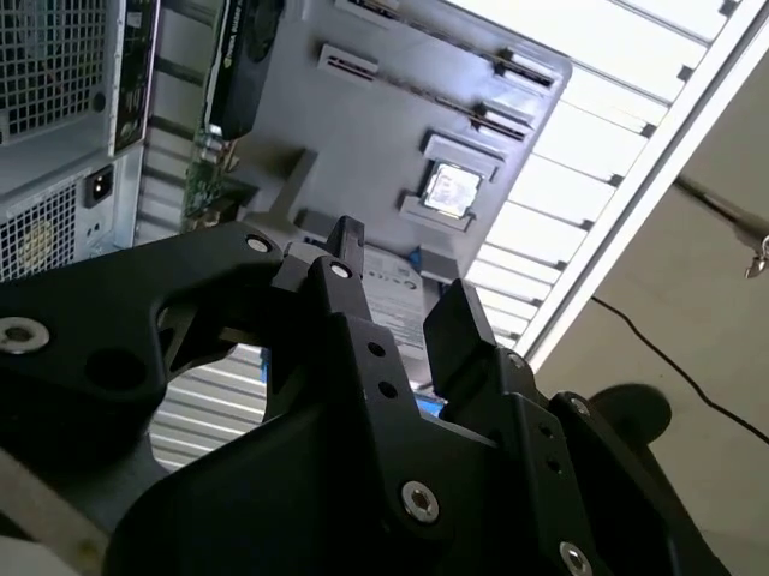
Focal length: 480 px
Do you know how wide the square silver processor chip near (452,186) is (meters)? 0.035 m.
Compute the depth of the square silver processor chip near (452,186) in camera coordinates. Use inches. 13.4 in.
